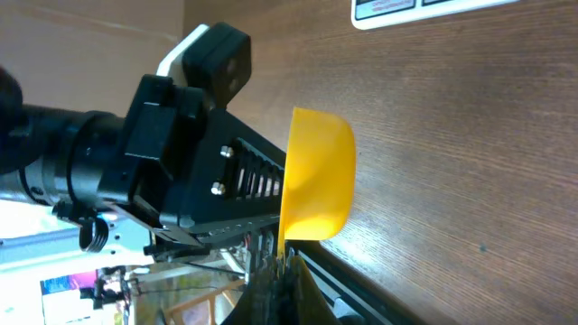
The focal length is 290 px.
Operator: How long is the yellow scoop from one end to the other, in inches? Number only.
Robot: 2.1
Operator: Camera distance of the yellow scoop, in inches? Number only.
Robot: 4.5
